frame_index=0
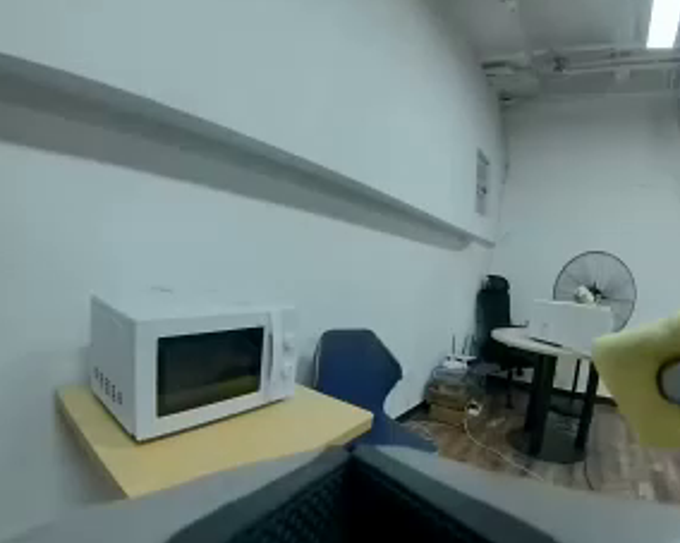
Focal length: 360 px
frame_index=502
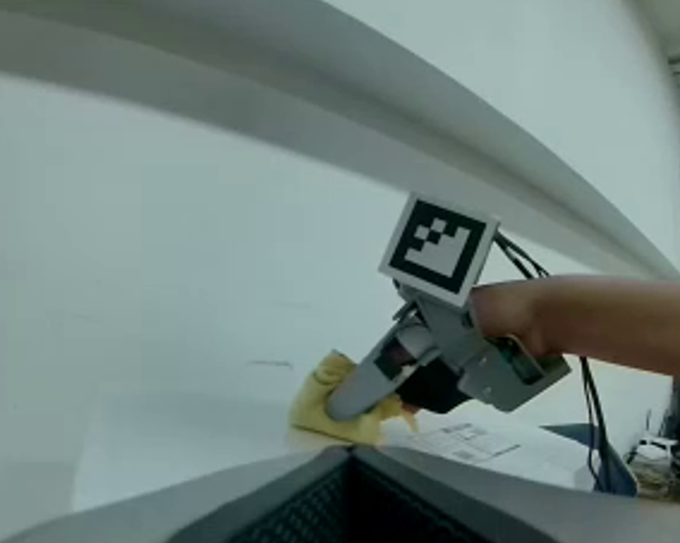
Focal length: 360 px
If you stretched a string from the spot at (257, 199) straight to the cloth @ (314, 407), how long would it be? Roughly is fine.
~355 mm.
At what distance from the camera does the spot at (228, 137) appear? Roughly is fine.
~515 mm.
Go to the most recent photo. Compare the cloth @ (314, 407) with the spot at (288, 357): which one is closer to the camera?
The cloth @ (314, 407).
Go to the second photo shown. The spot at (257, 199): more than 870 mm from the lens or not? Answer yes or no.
No.
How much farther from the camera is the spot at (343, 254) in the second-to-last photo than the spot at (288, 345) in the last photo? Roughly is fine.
1207 mm.
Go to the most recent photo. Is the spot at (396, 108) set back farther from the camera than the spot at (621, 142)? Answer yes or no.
No.
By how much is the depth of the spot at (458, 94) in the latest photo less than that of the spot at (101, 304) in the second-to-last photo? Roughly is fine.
156 mm.
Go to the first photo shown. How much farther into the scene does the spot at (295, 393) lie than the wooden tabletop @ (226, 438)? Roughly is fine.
~301 mm.
